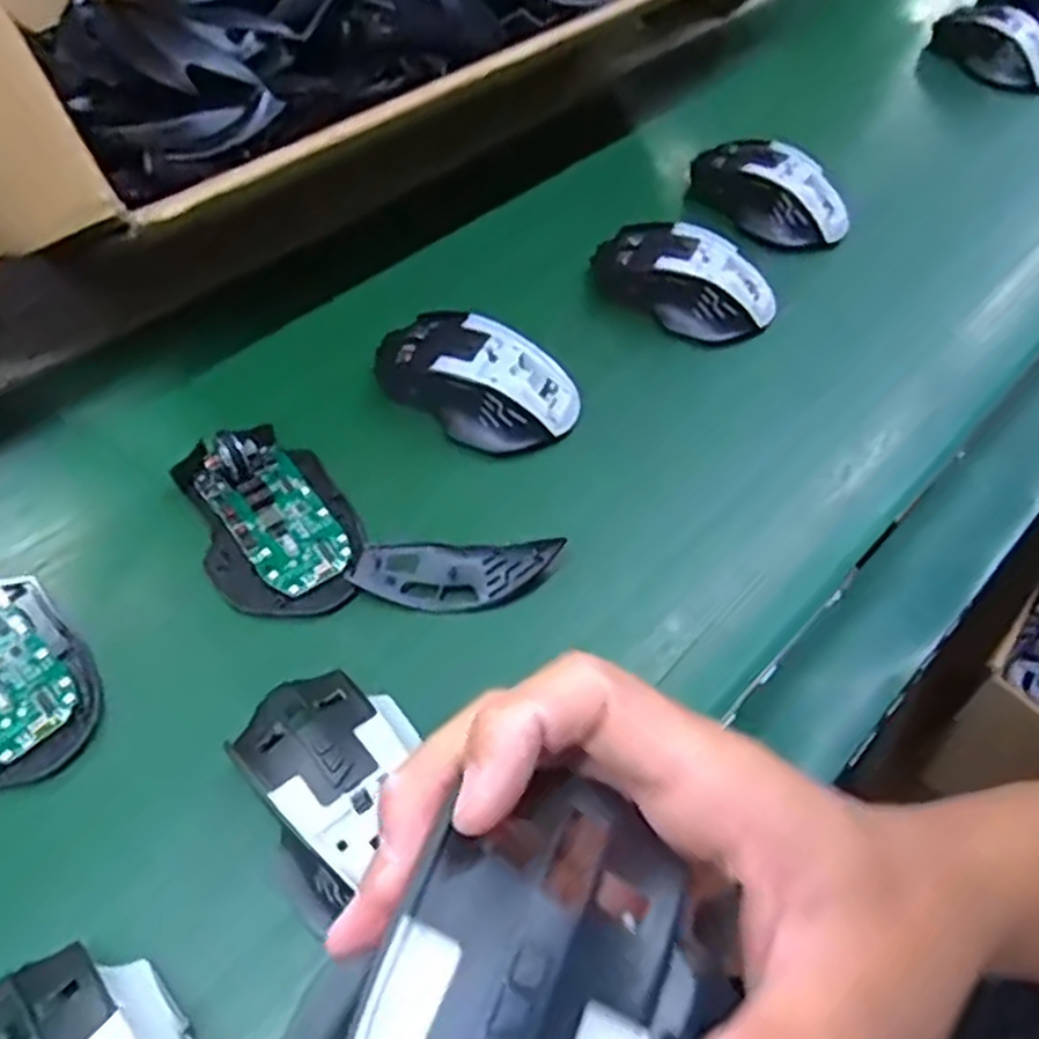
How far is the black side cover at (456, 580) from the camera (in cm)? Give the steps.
Endpoints: (345, 577), (546, 570)
Real size ≈ 9.8 cm
Apparent size = sqrt((546 - 345)^2 + (577 - 570)^2) = 201 px
Focal length ≈ 840 px
Distance from the camera = focal length * real size / apparent size = 840 * 9.8 / 201 = 41.0 cm
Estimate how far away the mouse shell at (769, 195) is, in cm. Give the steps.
Endpoints: (704, 150), (842, 241)
Real size ≈ 11.6 cm
Apparent size = sqrt((842 - 704)^2 + (241 - 150)^2) = 165 px
Distance from the camera = focal length * real size / apparent size = 840 * 11.6 / 165 = 59.1 cm
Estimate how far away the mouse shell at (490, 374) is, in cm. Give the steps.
Endpoints: (400, 328), (561, 439)
Real size ≈ 10.9 cm
Apparent size = sqrt((561 - 400)^2 + (439 - 328)^2) = 196 px
Distance from the camera = focal length * real size / apparent size = 840 * 10.9 / 196 = 46.7 cm
